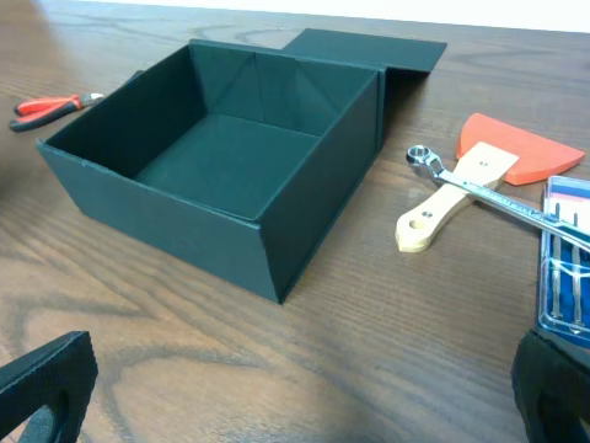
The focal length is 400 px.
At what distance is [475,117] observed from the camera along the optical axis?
0.378 metres

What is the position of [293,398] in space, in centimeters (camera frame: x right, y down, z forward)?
(-0.1, 9.9, 22.3)

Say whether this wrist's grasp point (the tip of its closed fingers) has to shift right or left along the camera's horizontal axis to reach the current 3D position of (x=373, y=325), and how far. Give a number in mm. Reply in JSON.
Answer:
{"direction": "right", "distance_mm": 52}

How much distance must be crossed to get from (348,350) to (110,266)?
0.190 m

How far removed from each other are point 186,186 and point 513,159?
0.274m

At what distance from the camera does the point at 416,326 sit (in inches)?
9.72

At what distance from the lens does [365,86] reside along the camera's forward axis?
295 millimetres

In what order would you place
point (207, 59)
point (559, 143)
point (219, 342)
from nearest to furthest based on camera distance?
1. point (219, 342)
2. point (559, 143)
3. point (207, 59)

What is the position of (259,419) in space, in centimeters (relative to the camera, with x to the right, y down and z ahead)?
(-1.9, 10.8, 21.7)

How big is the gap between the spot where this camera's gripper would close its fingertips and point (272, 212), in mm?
129

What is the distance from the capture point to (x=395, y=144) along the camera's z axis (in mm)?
375

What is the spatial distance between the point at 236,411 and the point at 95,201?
18.1cm

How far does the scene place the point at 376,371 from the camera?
0.230 m

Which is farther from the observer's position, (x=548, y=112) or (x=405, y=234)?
(x=548, y=112)

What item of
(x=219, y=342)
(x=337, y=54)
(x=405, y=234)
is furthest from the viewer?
(x=337, y=54)

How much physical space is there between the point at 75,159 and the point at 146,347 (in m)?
0.131

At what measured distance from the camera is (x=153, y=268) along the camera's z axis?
29.6 cm

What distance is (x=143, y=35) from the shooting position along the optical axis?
0.632m

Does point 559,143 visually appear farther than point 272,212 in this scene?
Yes

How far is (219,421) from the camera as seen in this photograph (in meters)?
0.218

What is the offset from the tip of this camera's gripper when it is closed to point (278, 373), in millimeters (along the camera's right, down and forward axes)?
(-6, 55, 139)

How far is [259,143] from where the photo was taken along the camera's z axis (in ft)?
1.269

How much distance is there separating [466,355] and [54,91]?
57.3 cm

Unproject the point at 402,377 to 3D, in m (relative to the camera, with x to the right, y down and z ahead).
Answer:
(0.061, 0.088, 0.227)

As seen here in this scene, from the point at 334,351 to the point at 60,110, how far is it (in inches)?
17.10

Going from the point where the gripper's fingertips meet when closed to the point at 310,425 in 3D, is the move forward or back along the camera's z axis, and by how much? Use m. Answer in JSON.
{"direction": "forward", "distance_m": 0.118}
